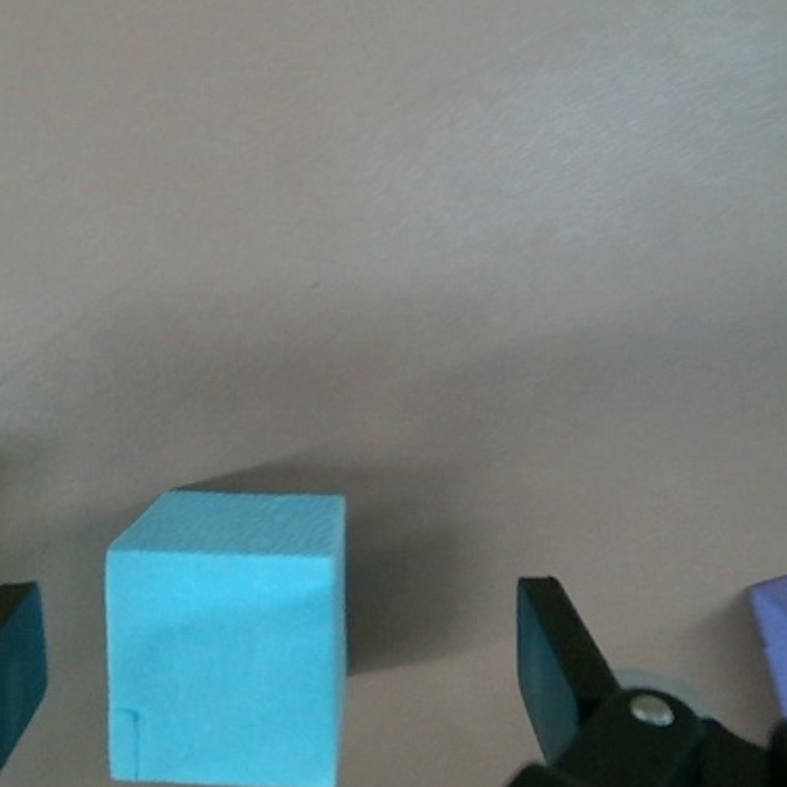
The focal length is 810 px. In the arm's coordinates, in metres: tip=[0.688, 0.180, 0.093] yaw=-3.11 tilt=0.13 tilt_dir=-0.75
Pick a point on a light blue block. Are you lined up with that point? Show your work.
Light blue block: pixel (227, 584)
Going straight down, the gripper lands at: (329, 472)
Offset right in the picture ≈ -0.020 m
Offset up in the picture ≈ -0.014 m
Picture right, in the arm's axes = (cos(yaw), sin(yaw)) = (cos(-3.11), sin(-3.11)) = (-1.000, -0.032)
Picture up, in the arm's axes = (-sin(yaw), cos(yaw)) = (0.032, -1.000)
Move = offset right × picture right + offset up × picture up = -0.020 × (-1.000, -0.032) + (-0.014) × (0.032, -1.000) = (0.020, 0.015) m
Goal = tip + move = (0.688, 0.180) + (0.020, 0.015) = (0.708, 0.195) m
Distance to move = √(0.020² + 0.015²) = 0.025 m
Lined up (within 0.02 m)? 0.025 ≥ 0.02, so no
